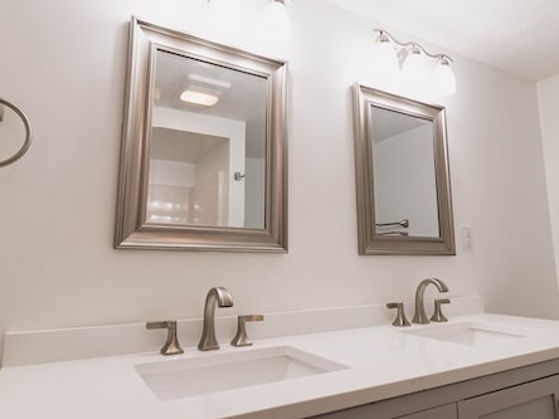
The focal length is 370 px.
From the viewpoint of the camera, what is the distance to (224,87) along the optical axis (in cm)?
128

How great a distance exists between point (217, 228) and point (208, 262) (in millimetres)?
110

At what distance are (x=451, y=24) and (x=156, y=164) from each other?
150cm

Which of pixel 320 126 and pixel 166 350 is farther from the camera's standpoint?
pixel 320 126

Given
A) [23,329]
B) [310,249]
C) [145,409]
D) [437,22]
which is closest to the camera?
[145,409]

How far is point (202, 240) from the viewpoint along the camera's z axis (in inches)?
45.3

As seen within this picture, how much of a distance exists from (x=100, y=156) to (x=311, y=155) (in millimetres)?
733

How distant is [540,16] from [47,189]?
210 centimetres

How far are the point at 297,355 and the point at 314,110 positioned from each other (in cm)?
90

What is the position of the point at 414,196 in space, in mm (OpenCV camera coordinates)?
(598, -55, 1657)

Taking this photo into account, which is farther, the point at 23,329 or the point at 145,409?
the point at 23,329

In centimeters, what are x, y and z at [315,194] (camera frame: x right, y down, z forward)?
(13, -6, 141)

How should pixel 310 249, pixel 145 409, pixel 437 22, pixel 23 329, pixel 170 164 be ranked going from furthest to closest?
1. pixel 437 22
2. pixel 310 249
3. pixel 170 164
4. pixel 23 329
5. pixel 145 409

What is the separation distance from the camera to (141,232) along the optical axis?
107cm

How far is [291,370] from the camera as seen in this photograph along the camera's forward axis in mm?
1077

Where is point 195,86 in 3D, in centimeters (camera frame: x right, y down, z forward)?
(-28, -41, 123)

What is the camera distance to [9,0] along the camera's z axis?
1005 mm

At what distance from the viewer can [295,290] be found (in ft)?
4.26

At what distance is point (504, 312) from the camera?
1.86m

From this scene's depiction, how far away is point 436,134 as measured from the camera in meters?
1.78

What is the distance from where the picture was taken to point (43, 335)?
92 cm

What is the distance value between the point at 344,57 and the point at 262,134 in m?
0.56

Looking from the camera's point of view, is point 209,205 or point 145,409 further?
point 209,205
